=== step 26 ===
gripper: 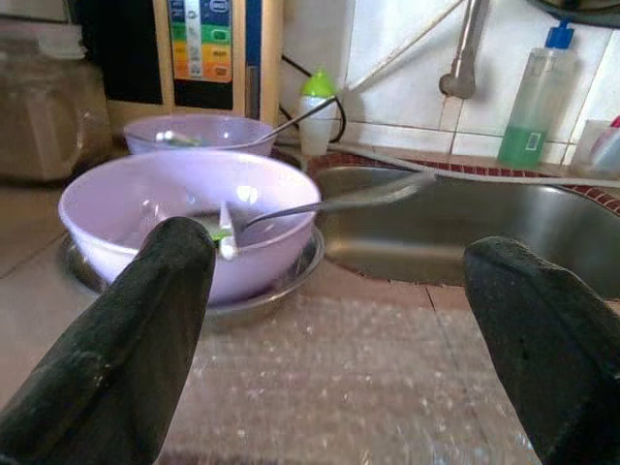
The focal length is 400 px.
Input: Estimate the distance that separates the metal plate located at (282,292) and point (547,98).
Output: 55.8 cm
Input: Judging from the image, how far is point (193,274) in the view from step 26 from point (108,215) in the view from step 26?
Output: 18.8 cm
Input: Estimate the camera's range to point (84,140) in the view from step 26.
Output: 39.7 cm
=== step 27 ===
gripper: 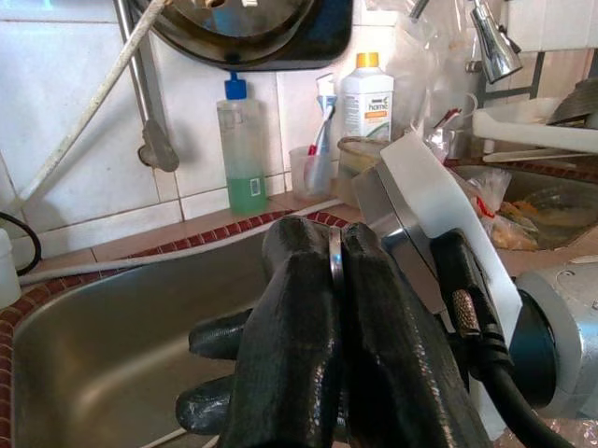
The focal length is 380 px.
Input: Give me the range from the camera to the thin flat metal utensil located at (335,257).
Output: 8.4 cm
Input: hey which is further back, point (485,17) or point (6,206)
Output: Point (485,17)
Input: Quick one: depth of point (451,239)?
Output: 10.5 cm
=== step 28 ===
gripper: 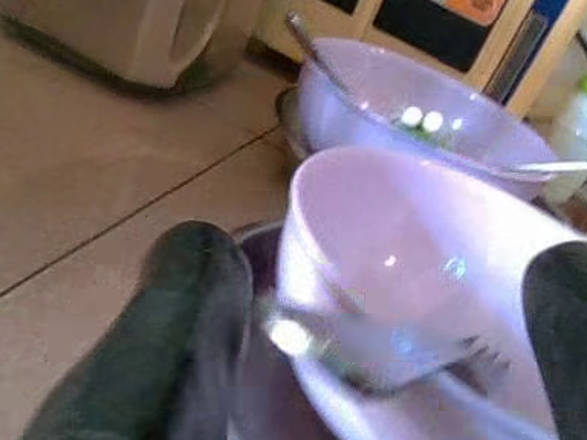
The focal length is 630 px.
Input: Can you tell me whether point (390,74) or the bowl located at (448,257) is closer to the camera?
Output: The bowl located at (448,257)
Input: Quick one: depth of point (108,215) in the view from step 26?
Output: 24.2 cm
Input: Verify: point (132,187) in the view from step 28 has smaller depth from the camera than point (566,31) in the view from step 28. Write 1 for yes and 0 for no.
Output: 1
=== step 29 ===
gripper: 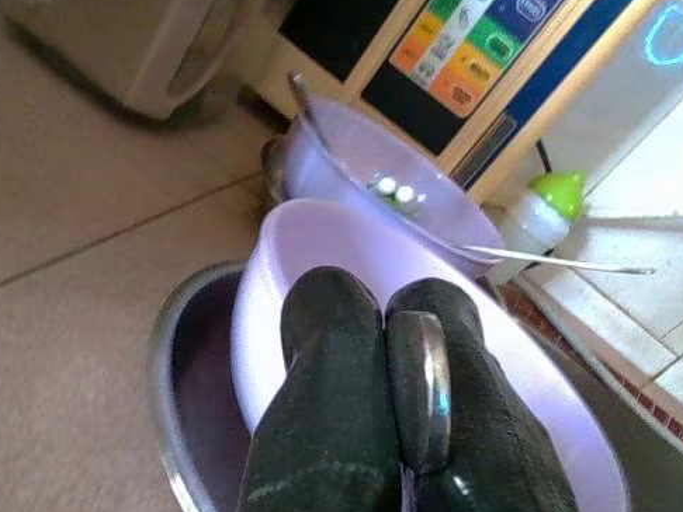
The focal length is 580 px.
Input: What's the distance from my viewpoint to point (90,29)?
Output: 29.0 cm
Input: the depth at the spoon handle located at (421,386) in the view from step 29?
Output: 6.5 cm
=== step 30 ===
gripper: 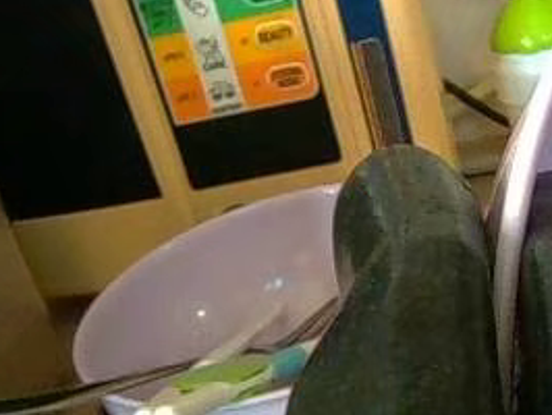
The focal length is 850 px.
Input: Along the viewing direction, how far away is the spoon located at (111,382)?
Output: 27.6 cm
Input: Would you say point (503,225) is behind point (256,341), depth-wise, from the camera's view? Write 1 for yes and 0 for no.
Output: 0
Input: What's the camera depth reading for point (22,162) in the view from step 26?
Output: 36.7 cm
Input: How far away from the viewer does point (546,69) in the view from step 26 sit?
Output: 56.1 cm
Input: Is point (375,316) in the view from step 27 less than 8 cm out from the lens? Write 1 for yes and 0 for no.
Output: 1
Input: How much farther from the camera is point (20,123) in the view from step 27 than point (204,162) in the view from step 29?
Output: 9.7 cm
